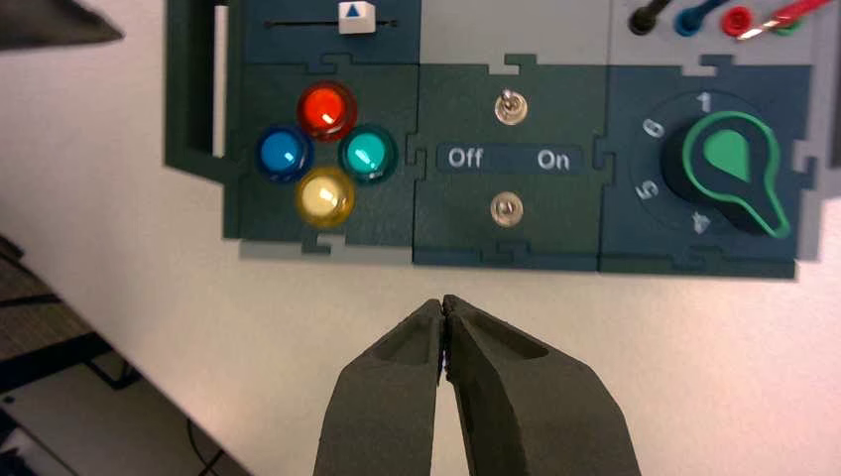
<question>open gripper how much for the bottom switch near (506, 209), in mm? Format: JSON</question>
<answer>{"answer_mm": 17}</answer>
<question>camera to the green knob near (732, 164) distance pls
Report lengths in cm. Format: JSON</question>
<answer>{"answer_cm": 19.4}</answer>
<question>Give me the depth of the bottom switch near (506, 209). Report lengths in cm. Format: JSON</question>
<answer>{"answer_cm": 22.3}</answer>
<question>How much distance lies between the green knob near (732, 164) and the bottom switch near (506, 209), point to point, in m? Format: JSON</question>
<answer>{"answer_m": 0.106}</answer>
